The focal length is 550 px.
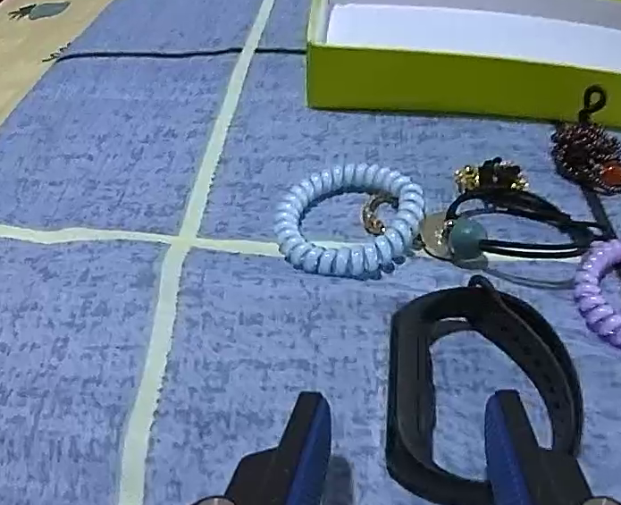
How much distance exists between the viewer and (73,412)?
0.491 feet

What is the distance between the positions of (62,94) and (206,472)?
0.238 m

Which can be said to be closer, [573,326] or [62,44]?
[573,326]

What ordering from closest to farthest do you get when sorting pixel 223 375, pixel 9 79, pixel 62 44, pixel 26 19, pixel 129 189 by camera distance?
pixel 223 375, pixel 129 189, pixel 9 79, pixel 62 44, pixel 26 19

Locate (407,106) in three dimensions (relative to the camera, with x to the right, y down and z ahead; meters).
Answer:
(0.045, -0.069, 0.250)

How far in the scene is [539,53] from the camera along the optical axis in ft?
0.997

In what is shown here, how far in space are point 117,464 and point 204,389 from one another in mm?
34

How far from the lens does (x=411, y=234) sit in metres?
0.186

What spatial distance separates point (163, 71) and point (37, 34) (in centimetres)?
94.1

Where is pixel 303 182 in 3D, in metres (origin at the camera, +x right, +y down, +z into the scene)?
(-0.003, -0.027, 0.212)

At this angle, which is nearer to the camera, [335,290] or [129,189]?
[335,290]

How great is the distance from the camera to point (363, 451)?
13.9 cm

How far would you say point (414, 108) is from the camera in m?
0.251

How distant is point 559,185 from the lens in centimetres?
21.5

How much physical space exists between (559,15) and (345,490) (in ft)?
1.180

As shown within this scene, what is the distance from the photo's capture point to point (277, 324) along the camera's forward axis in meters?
0.171

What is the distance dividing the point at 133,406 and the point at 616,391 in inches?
5.68

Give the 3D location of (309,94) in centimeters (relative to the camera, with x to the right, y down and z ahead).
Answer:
(-0.2, -7.4, 25.0)

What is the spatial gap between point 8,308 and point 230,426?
3.83 inches

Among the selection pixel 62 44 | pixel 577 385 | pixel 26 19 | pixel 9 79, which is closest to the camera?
pixel 577 385

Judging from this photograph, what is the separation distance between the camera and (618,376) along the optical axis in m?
0.147

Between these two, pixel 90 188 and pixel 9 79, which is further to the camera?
pixel 9 79

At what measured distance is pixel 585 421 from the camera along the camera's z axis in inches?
5.43
